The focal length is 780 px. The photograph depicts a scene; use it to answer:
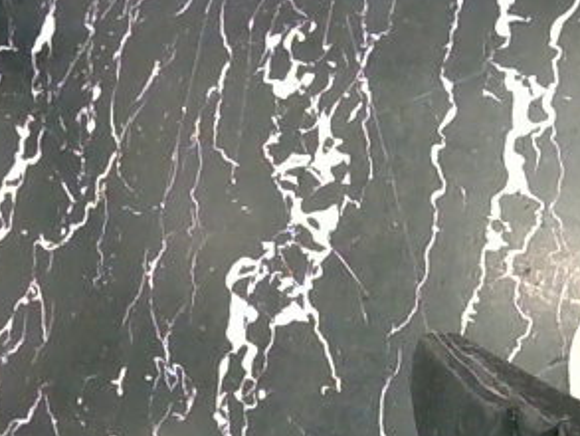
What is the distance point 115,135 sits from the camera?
483 mm

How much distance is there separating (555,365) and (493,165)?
0.099 m

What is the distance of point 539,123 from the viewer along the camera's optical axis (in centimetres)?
38.5

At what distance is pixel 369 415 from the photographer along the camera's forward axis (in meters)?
0.386

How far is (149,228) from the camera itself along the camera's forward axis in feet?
1.507

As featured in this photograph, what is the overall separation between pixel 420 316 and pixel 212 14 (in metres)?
0.220

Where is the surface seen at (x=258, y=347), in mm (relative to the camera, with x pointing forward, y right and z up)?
(417, -17, -70)

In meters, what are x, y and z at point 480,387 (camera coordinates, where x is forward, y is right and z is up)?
(0.115, 0.028, -0.025)

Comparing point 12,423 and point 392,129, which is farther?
point 12,423

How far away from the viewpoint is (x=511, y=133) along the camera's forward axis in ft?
1.274

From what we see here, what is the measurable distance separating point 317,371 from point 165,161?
157mm

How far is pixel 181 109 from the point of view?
0.468 m

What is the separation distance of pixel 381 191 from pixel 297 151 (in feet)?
0.175

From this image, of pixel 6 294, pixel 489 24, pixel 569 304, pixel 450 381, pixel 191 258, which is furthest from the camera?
pixel 6 294

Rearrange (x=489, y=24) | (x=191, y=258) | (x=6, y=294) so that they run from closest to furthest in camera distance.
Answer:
(x=489, y=24) < (x=191, y=258) < (x=6, y=294)

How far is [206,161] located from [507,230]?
0.173 meters

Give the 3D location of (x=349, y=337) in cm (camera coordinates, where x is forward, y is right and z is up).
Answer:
(39.8, 3.0, -6.1)

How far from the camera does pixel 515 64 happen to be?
395mm

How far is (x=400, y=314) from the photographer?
391 millimetres

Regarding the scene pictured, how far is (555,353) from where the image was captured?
360mm

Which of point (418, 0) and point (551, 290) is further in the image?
point (418, 0)

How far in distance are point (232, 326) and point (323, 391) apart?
6.3 centimetres

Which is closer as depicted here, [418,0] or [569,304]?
[569,304]
